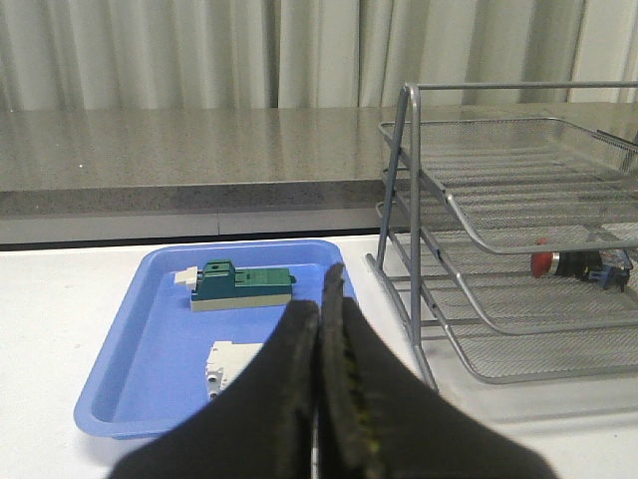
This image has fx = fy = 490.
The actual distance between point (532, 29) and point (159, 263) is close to 111.9 cm.
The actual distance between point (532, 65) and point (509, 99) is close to 10.1 cm.
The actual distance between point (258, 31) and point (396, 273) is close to 77.7 cm.
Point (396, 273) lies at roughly 65.5 cm from the camera.
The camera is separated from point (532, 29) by 126.6 cm.
